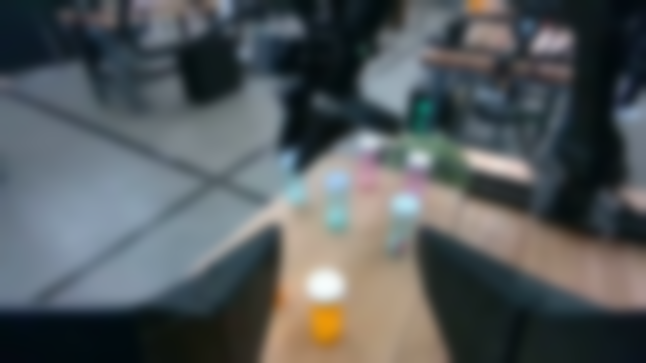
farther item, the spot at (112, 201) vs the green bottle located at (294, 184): spot at (112, 201)
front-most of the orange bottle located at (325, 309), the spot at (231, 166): orange bottle located at (325, 309)
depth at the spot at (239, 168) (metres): 2.26
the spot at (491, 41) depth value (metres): 1.57
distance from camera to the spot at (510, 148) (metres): 2.18
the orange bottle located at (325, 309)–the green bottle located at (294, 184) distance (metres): 0.17
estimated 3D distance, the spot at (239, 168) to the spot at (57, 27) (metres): 3.34
